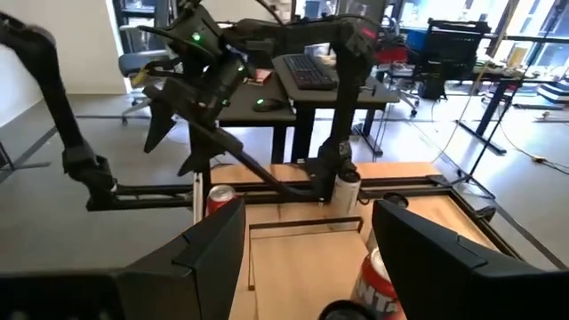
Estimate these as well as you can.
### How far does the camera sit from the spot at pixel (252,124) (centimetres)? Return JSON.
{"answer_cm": 111.0}

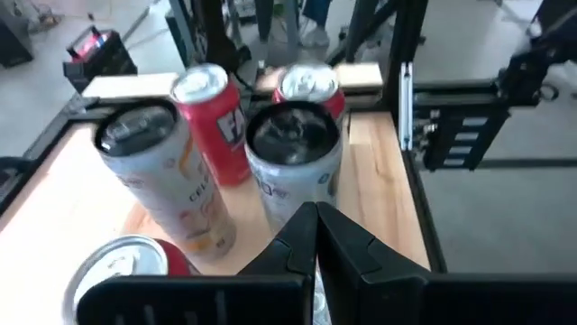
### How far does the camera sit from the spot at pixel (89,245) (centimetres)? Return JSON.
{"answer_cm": 47.4}

